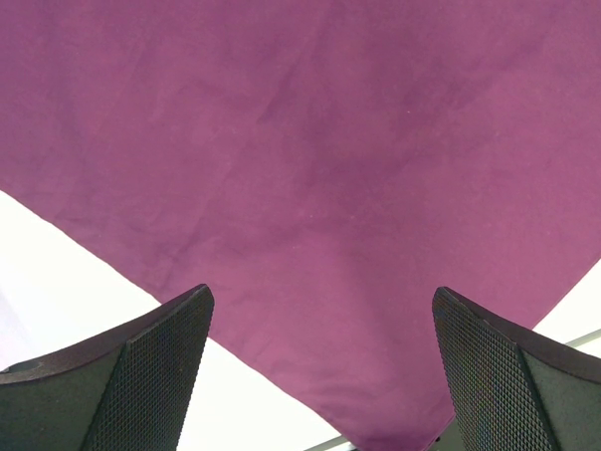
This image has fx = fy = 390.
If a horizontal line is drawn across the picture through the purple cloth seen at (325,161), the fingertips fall below it.
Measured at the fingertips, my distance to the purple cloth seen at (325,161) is 0.20 m.
